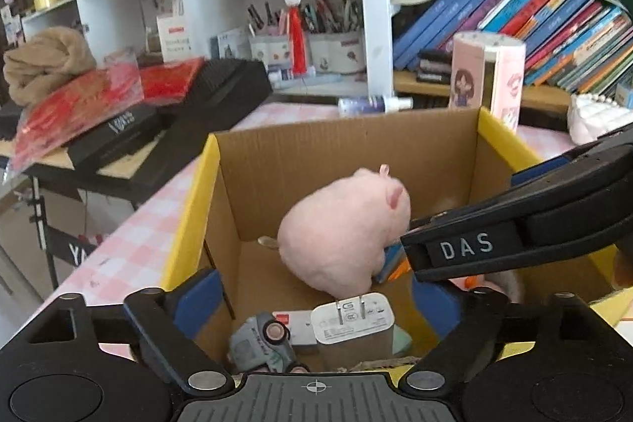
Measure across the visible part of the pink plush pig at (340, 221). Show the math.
Actual size ≈ 7.0 cm
Edge pixels: (304, 198), (383, 248)
Apparent size = √((383 - 304)² + (248 - 198)²) = 93 px
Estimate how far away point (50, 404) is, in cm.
4.3
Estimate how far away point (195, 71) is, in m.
0.662
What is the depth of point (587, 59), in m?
0.500
